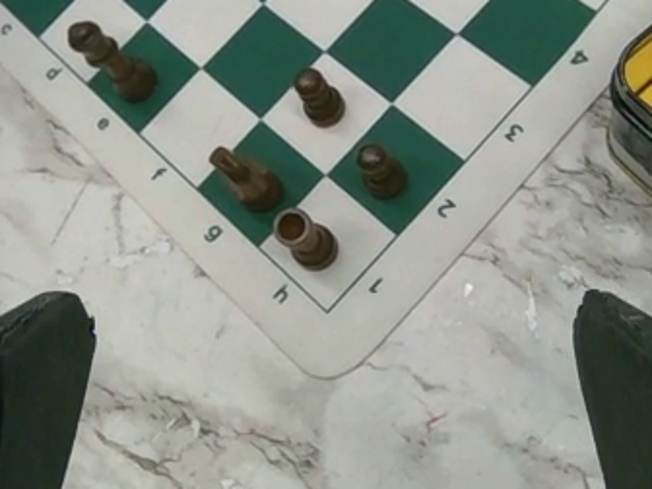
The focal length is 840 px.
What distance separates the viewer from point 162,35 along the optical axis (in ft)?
1.164

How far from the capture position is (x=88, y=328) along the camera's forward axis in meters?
0.153

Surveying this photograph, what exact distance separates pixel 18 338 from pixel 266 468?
0.616ft

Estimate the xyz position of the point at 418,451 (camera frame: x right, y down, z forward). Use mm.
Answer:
(31, 69, 285)

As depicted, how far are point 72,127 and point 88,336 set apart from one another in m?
0.222

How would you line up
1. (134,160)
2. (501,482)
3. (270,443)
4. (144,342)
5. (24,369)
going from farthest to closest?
1. (134,160)
2. (144,342)
3. (270,443)
4. (501,482)
5. (24,369)

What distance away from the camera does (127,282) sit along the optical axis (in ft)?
1.086

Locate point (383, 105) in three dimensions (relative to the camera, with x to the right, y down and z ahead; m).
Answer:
(0.022, -0.053, 0.319)

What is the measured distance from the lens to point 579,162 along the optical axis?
0.295m

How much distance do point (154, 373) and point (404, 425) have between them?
0.315ft

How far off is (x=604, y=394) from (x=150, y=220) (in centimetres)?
23.5

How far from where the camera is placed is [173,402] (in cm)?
31.3

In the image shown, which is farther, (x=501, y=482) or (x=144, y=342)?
(x=144, y=342)

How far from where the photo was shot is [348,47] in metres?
0.330

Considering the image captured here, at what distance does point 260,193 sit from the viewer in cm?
30.6

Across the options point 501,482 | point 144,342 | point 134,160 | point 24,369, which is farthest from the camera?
point 134,160

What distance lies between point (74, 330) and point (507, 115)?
0.203 m

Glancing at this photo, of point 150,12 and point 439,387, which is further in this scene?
point 150,12

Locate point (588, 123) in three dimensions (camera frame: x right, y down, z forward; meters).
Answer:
(0.094, -0.044, 0.297)

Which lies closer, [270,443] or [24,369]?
[24,369]

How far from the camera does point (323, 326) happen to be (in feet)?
0.997

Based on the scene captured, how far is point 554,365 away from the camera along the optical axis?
0.280 metres

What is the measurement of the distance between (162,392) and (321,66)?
0.454ft
